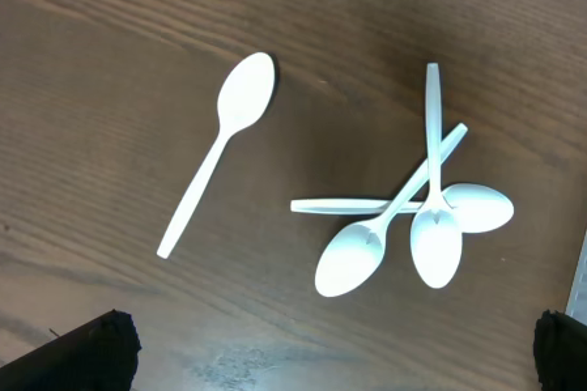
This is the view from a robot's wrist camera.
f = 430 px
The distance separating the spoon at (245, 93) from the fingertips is 258 mm.
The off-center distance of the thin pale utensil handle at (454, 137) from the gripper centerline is 96 mm right.
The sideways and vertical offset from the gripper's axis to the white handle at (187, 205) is 107 mm left and 81 mm down.
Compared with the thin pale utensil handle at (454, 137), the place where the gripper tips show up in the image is lower.
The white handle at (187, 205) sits 246 mm from the gripper's fingertips.
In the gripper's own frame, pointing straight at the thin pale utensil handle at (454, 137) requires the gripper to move down.
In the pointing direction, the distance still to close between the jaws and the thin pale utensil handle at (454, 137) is 242 mm.
